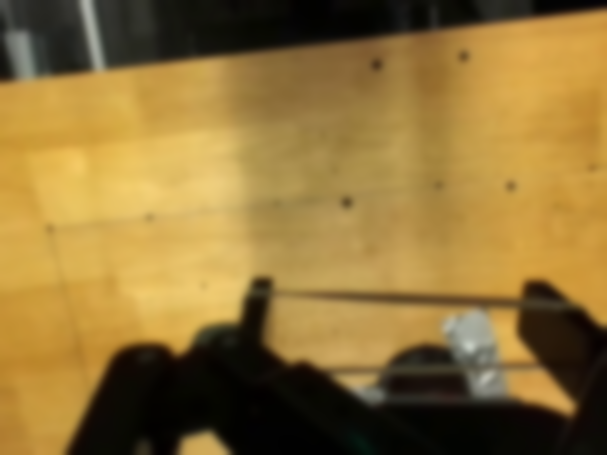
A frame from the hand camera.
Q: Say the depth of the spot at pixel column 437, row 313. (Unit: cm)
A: Approximately 47 cm.
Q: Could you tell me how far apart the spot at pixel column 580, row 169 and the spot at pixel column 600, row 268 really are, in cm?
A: Approximately 10 cm.
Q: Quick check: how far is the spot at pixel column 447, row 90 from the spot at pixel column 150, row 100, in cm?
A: Approximately 28 cm.
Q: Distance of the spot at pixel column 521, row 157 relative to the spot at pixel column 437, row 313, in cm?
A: Approximately 18 cm.
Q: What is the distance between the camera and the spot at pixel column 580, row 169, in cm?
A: Approximately 44 cm.
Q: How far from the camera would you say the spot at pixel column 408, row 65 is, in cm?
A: Approximately 43 cm.
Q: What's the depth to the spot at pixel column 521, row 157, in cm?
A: Approximately 44 cm.
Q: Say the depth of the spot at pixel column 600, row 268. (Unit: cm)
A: Approximately 46 cm.
